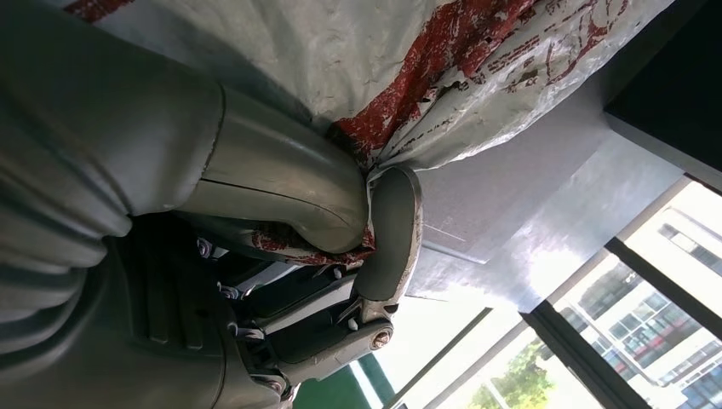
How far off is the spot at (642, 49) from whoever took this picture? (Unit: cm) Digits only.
20.5
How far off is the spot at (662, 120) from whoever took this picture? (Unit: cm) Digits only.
20.7
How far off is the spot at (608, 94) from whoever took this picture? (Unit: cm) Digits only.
22.2
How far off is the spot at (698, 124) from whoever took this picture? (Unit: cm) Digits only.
19.6
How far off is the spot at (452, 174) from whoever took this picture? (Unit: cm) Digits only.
20.5
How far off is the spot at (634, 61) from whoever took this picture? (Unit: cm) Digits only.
21.0
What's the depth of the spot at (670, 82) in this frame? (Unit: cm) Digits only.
20.7
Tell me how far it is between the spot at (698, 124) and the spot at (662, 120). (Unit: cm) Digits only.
1.6
